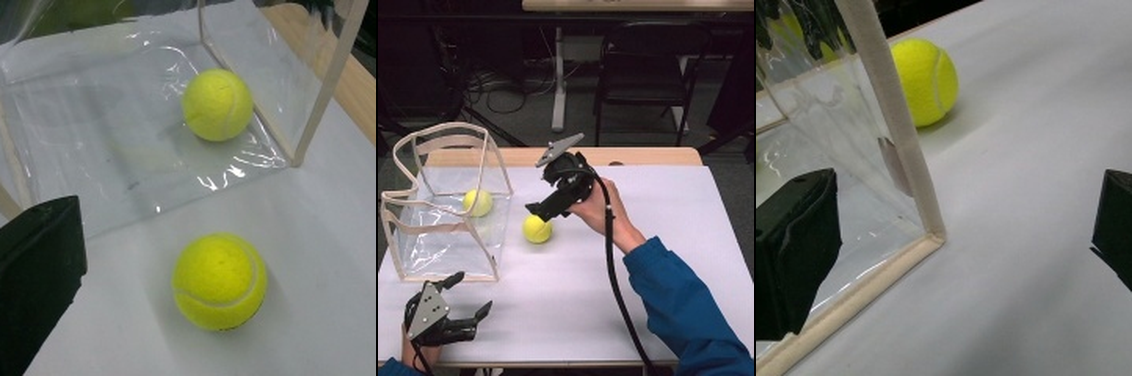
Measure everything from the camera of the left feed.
Would you say the bagged ball at column 218, row 106 is wider than 0.05 m? Answer yes or no.
Answer: yes
Quick one: depth of the bagged ball at column 218, row 106? Tell me briefly.
Answer: I'd say 0.294 m.
